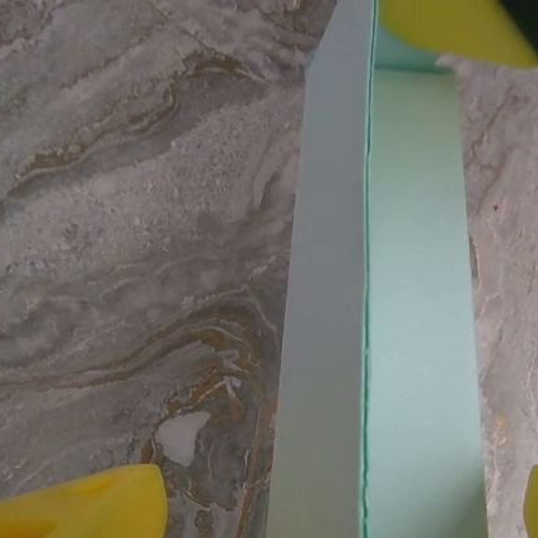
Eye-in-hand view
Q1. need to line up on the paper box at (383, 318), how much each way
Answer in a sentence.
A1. For the TCP to aim directly at the paper box at (383, 318), the required in-plane correction is 0.008 metres to the right and 0.023 metres up.

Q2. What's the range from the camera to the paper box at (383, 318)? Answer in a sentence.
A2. The z-distance from the camera to the paper box at (383, 318) is 0.107 metres.

